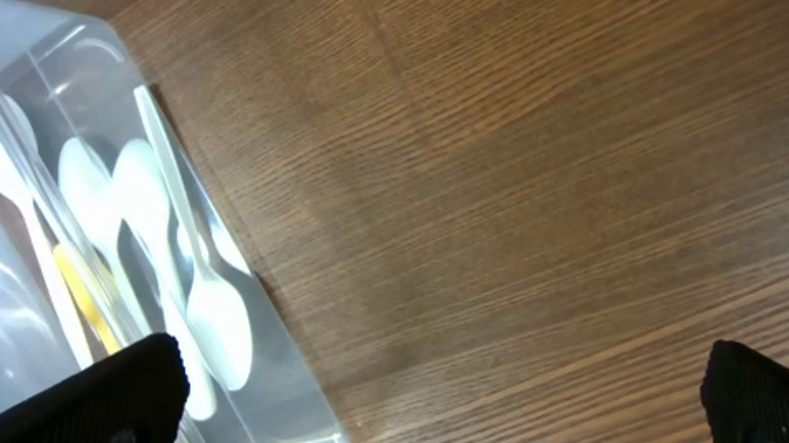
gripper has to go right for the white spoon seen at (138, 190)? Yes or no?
No.

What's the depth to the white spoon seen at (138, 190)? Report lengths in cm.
29.2

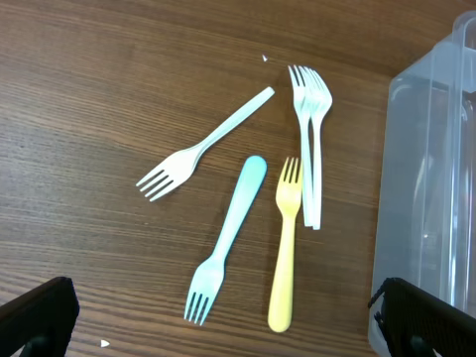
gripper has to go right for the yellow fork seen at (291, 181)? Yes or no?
Yes.

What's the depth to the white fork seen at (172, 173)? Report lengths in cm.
29.2

